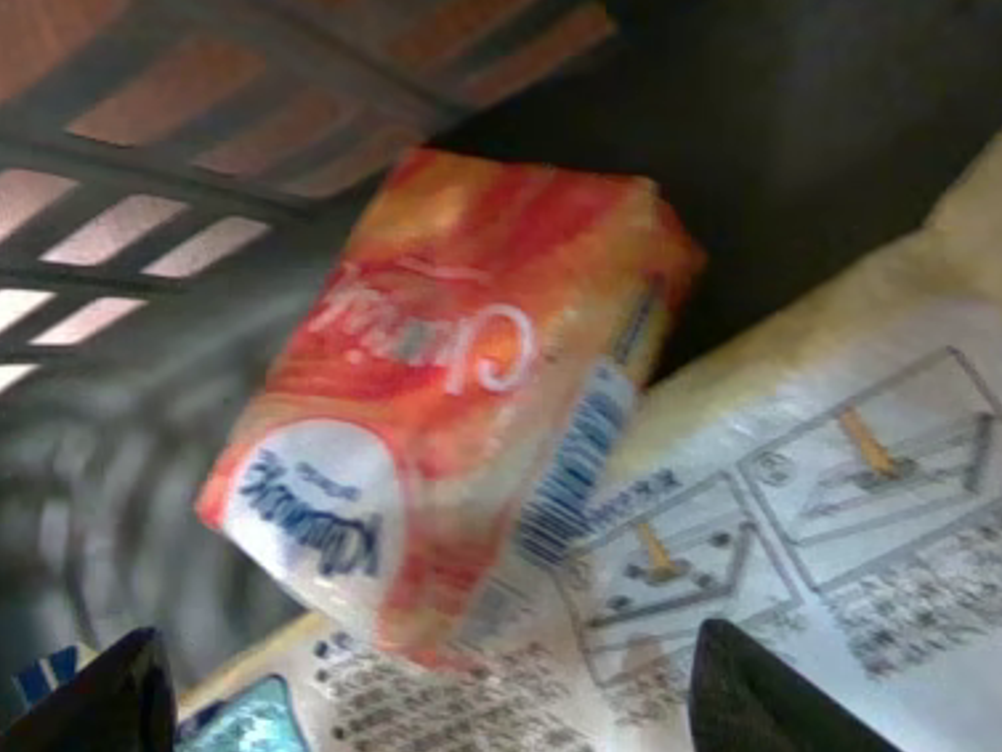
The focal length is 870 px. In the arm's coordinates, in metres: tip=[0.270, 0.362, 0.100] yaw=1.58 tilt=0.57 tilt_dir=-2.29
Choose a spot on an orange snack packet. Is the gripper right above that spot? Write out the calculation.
Orange snack packet: pixel (426, 431)
Where the gripper would land: (506, 601)
Error right in the picture ~ -0.013 m
Error up in the picture ~ 0.022 m
Picture right, in the arm's axes = (cos(yaw), sin(yaw)) = (cos(1.58), sin(1.58)) = (-0.009, 1.000)
Picture up, in the arm's axes = (-sin(yaw), cos(yaw)) = (-1.000, -0.009)
Move = error right * picture right + error up * picture up = -0.013 * (-0.009, 1.000) + 0.022 * (-1.000, -0.009) = (-0.022, -0.013) m
Goal = tip + move = (0.270, 0.362) + (-0.022, -0.013) = (0.248, 0.349) m
Length of the move = sqrt((-0.022)**2 + (-0.013)**2) = 0.026 m
Lined up (within 0.02 m)? 0.026 >= 0.02, so no
